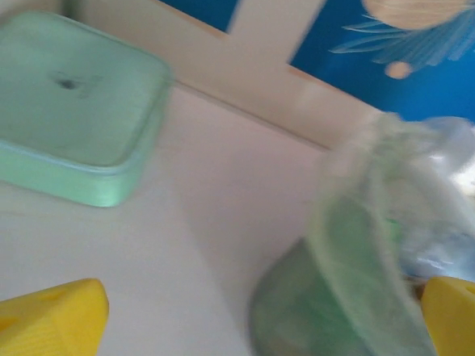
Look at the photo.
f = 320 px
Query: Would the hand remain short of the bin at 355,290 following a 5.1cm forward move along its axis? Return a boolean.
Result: True
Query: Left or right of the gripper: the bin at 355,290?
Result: Right.
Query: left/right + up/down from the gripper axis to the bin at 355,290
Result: Right: 6.8cm / down: 10.2cm.
